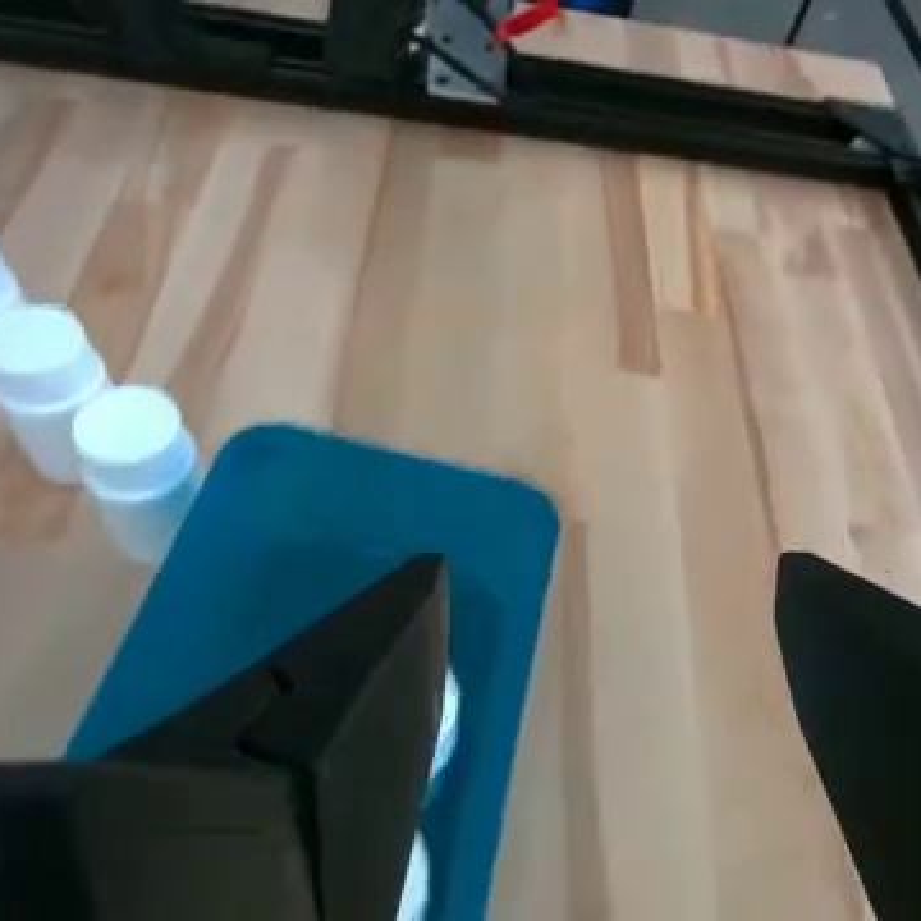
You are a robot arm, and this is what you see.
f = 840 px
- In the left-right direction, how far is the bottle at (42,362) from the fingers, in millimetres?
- 198 mm left, more or less.
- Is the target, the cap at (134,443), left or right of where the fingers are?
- Left, I think.
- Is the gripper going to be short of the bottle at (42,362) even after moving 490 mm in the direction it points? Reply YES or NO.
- NO.
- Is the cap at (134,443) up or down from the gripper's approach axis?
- It's down.
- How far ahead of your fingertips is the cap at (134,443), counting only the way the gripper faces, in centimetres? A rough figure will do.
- That'd be 18 cm.
